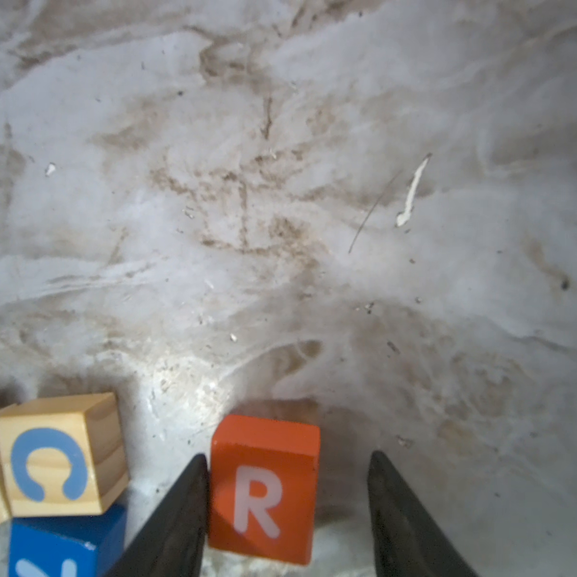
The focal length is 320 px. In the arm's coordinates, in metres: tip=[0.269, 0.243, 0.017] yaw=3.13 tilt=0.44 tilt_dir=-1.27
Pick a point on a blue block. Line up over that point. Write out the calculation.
Blue block: pixel (56, 545)
Spot straight below the gripper: (290, 470)
Offset right in the picture ≈ -0.068 m
Offset up in the picture ≈ -0.021 m
Picture right, in the arm's axes = (cos(yaw), sin(yaw)) = (cos(3.13), sin(3.13)) = (-1.000, 0.012)
Picture up, in the arm's axes = (-sin(yaw), cos(yaw)) = (-0.012, -1.000)
Move = offset right · picture right + offset up · picture up = -0.068 · (-1.000, 0.012) + (-0.021) · (-0.012, -1.000) = (0.068, 0.020) m
Target = tip + move = (0.269, 0.243) + (0.068, 0.020) = (0.337, 0.263) m
Length of the move = √(0.068² + 0.020²) = 0.071 m
Already lined up (within 0.02 m)? 0.071 ≥ 0.02, so no
